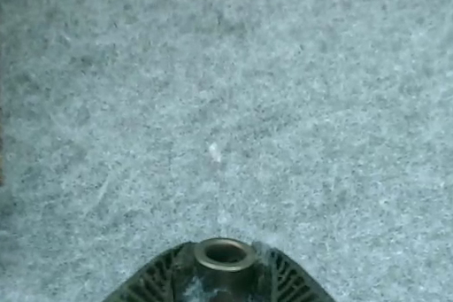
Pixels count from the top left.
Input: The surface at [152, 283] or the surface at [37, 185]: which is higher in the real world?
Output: the surface at [152, 283]
